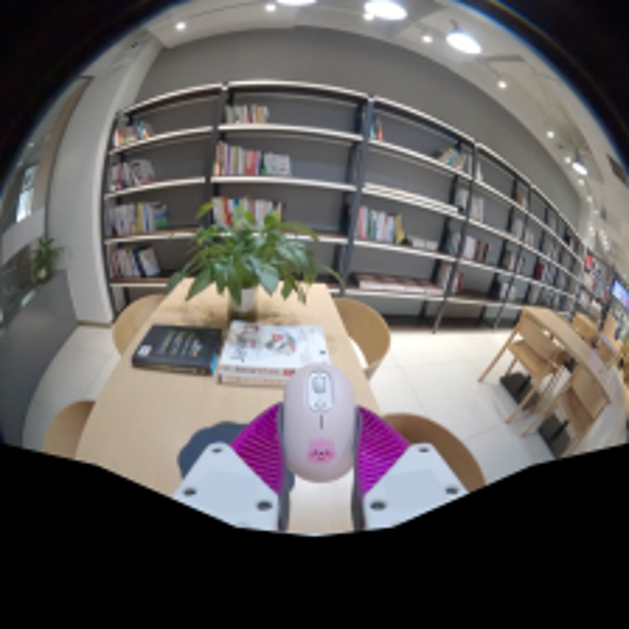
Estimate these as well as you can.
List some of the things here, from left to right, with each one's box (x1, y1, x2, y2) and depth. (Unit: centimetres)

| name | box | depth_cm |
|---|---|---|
| wooden table | [76, 281, 379, 534] | 37.9 |
| black metal bookshelf | [104, 81, 584, 331] | 236.9 |
| wooden chair | [112, 295, 166, 354] | 76.4 |
| black book | [132, 326, 222, 376] | 58.4 |
| dark blue mouse pad | [177, 421, 295, 491] | 37.6 |
| white book | [216, 320, 329, 379] | 60.2 |
| wooden chair | [334, 298, 390, 379] | 100.4 |
| wooden chair | [385, 413, 486, 491] | 54.5 |

